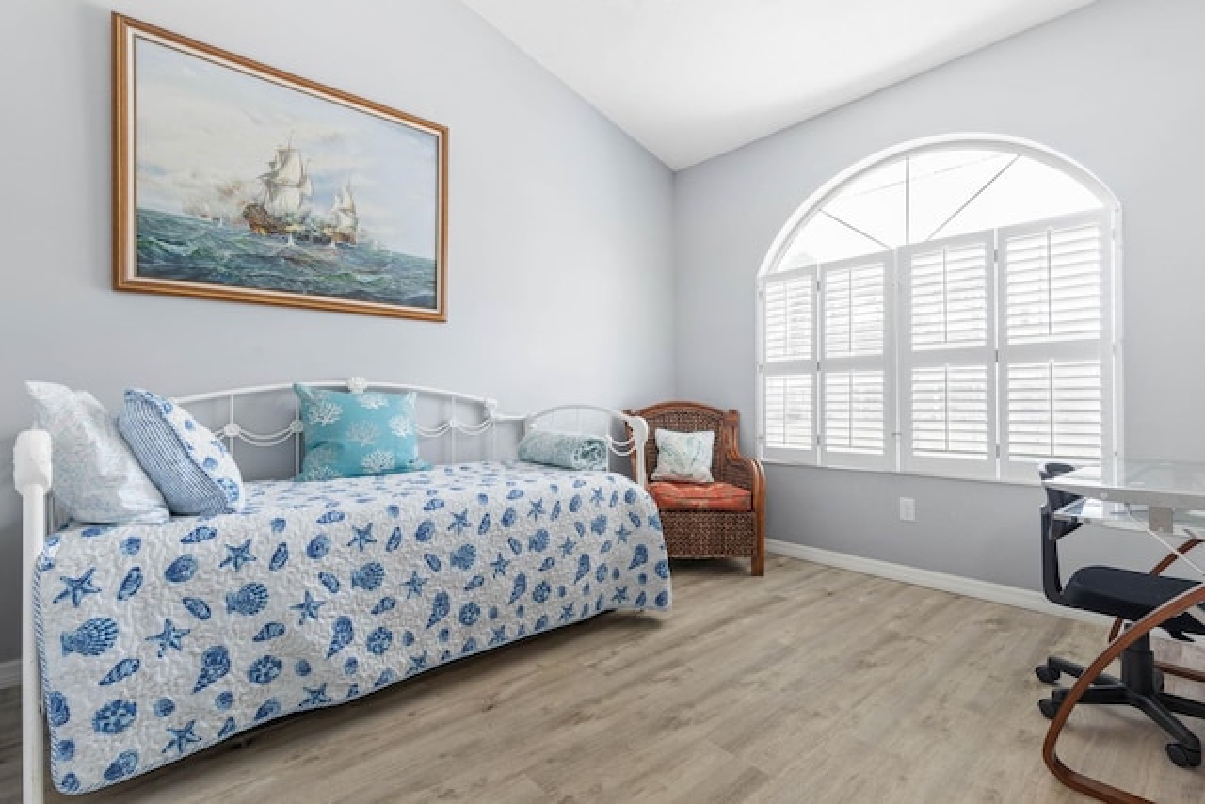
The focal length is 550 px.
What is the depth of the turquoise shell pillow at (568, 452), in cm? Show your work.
Edge pixels: (519, 444), (608, 456)
True size ≈ 39.6 cm
Size in pixels = sqrt((608 - 519)^2 + (456 - 444)^2) = 90 px
Distance from the camera = focal length * true size / size in pixels = 550 * 39.6 / 90 = 242.0 cm
